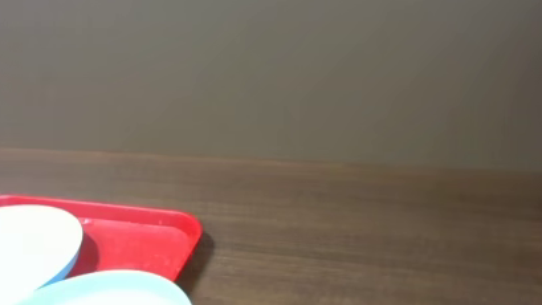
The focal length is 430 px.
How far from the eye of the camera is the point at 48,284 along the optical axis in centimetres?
35.5

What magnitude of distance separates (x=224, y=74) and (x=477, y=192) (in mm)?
370

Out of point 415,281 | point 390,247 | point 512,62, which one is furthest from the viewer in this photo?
point 512,62

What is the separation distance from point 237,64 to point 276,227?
0.248m

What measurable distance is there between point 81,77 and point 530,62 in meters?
0.618

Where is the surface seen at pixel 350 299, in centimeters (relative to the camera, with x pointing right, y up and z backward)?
(6.8, -12.6, -36.3)

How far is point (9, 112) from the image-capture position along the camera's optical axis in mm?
695

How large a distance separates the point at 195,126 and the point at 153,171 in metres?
0.093

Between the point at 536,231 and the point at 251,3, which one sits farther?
the point at 251,3

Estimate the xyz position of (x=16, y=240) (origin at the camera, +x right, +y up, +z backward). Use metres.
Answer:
(-0.265, -0.092, -0.442)

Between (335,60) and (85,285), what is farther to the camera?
(335,60)

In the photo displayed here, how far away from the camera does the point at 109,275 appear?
13.43 inches

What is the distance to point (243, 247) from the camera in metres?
0.436

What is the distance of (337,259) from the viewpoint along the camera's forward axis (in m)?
0.415

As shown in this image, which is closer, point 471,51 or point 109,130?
point 471,51

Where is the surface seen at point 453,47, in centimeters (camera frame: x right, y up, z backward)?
(23.0, 13.2, -54.4)

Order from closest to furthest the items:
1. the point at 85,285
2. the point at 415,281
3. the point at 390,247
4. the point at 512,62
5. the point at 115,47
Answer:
the point at 85,285, the point at 415,281, the point at 390,247, the point at 512,62, the point at 115,47

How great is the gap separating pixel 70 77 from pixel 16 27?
0.338 ft

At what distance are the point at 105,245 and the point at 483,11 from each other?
50.9 centimetres

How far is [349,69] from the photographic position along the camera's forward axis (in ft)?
1.893

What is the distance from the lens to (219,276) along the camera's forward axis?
0.394 m

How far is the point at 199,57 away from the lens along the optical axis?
23.89 inches

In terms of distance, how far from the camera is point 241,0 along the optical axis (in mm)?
570
